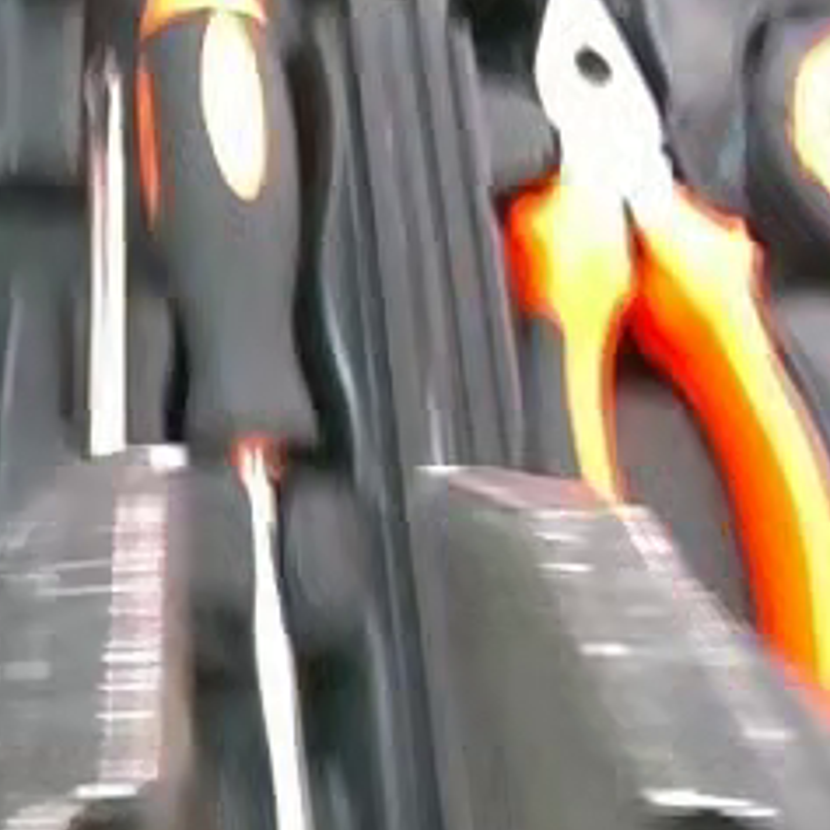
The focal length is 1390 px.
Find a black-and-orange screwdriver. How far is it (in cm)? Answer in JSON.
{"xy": [211, 99], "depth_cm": 20.4}
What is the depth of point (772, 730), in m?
0.07
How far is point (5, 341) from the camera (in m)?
0.19
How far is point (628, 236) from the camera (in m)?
0.21
